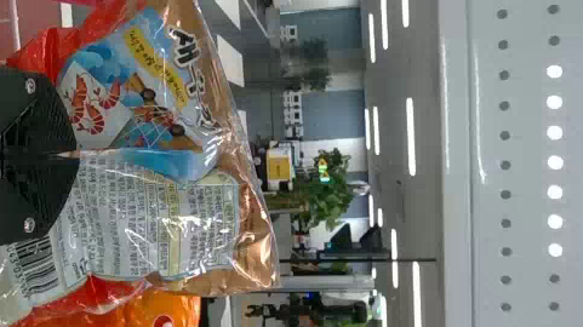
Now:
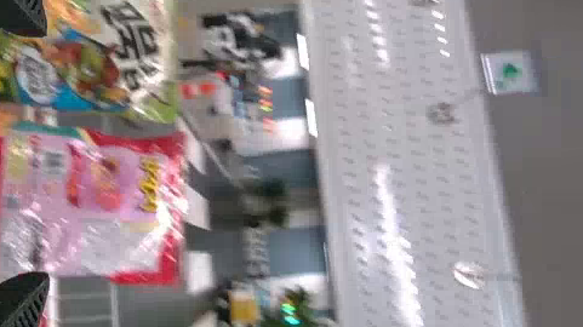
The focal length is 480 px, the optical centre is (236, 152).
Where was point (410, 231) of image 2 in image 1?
out of view
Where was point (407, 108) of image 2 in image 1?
out of view
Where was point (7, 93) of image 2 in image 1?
out of view
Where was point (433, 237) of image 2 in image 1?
out of view
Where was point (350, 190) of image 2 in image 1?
out of view
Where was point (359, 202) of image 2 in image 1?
out of view
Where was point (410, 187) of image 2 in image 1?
out of view
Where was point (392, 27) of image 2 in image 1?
out of view
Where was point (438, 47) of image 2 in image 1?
out of view
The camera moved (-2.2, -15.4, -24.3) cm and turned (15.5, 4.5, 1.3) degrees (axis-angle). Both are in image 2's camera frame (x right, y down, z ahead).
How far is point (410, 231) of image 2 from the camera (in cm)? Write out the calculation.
Match in image 1: out of view, so can't triangulate
Depth: about 51.7 cm
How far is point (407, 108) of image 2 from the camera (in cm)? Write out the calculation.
Match in image 1: out of view, so can't triangulate
Depth: about 53.5 cm
